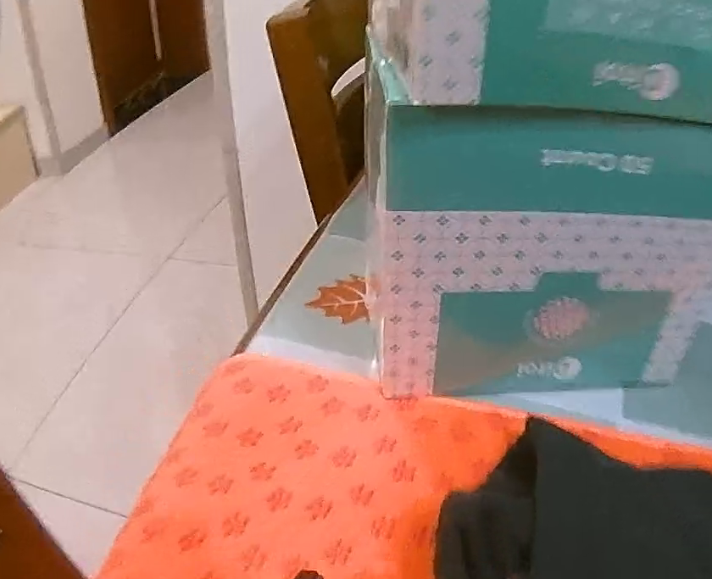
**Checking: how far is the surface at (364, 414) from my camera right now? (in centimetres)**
Approximately 29.7 centimetres

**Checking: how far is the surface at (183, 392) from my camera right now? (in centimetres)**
Approximately 134.1 centimetres

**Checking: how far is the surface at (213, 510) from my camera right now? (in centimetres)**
Approximately 25.4 centimetres

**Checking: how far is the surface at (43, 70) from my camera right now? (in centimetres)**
Approximately 214.5 centimetres

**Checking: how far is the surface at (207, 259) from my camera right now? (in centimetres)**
Approximately 174.8 centimetres

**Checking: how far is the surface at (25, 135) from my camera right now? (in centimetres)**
Approximately 223.0 centimetres

